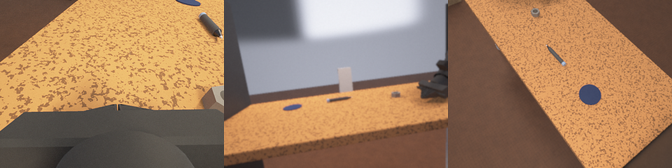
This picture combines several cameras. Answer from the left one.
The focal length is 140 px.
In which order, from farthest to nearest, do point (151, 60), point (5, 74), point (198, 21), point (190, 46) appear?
1. point (198, 21)
2. point (190, 46)
3. point (151, 60)
4. point (5, 74)

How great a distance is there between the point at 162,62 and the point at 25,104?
191mm

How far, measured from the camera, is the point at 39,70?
0.181 meters

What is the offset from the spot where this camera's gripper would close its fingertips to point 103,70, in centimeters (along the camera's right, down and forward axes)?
(-1.7, -4.1, 6.2)

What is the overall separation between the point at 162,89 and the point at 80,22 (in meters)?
0.215

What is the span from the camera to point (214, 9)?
49.5 centimetres

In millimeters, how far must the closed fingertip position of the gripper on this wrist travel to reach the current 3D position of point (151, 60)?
122

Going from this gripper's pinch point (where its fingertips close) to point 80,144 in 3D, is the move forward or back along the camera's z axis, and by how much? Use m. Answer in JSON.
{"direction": "back", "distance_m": 0.083}

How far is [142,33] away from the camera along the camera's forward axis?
0.291 metres

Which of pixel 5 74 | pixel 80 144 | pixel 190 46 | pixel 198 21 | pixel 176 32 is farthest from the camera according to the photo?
pixel 198 21

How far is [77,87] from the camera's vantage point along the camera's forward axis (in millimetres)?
168

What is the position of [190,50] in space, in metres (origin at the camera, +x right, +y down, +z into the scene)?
(0.143, -0.060, 0.263)

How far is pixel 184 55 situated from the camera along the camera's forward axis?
24.9 centimetres

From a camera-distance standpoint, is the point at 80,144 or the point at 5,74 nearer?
the point at 80,144

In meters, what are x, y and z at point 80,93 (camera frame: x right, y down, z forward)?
(-0.036, 0.011, 0.162)

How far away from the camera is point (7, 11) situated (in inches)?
67.18

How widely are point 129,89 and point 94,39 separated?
12.5 cm

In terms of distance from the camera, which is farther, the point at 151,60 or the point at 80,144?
the point at 151,60

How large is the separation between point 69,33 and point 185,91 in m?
0.207

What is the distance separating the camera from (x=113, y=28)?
0.291 metres

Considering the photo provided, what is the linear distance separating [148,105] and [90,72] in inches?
3.32

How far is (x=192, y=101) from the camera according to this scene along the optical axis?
0.174 metres

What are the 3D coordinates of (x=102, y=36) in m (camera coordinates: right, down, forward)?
(-0.018, -0.085, 0.261)

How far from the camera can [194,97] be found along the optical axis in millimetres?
179

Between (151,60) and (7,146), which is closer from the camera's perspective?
(7,146)

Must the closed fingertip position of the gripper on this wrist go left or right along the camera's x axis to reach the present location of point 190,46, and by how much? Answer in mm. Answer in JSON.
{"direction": "right", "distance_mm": 145}

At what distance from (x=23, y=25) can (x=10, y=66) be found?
166.3 centimetres
